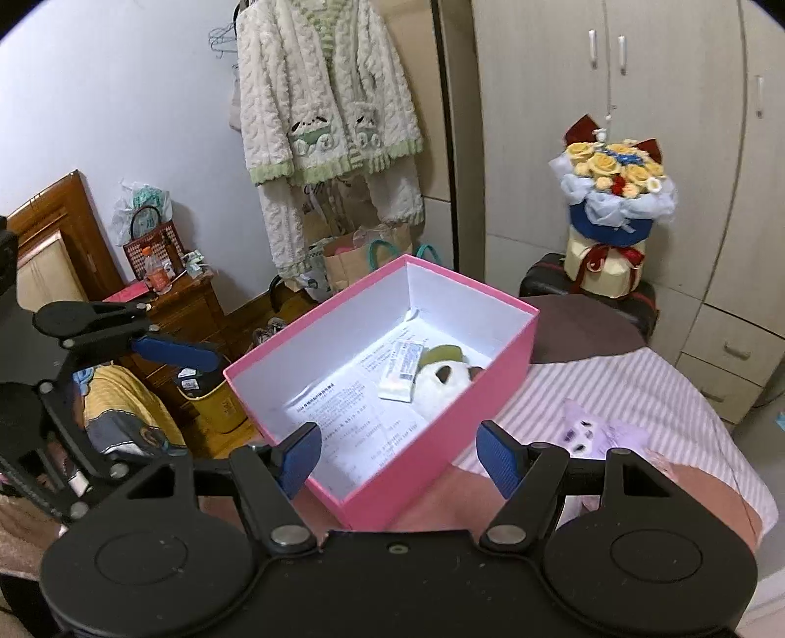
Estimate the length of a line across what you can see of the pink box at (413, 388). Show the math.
Real size ≈ 22.9 cm
Edge pixels: (331, 298), (466, 446)
Size in the image = √((466 − 331)² + (446 − 298)²) = 200 px
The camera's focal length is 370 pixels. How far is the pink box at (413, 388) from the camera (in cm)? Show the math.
Distance = focal length × real size ÷ size in the image = 370 × 22.9 ÷ 200 = 42.4 cm
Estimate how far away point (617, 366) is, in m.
0.44
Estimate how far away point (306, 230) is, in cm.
147.2
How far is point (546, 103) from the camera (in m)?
0.72
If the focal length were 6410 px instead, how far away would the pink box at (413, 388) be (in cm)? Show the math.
Distance = focal length × real size ÷ size in the image = 6410 × 22.9 ÷ 200 = 733.9 cm
